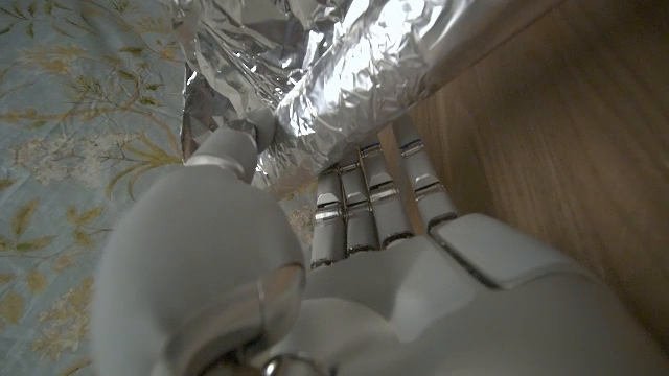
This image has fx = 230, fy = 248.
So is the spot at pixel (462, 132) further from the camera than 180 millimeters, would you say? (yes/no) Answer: yes
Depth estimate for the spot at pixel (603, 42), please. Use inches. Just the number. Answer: 5.4
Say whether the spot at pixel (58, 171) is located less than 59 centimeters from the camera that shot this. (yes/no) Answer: yes
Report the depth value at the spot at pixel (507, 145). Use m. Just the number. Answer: 0.179
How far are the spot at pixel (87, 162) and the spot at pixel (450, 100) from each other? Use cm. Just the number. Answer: 55.5
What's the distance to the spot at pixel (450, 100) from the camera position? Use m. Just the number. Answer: 0.262
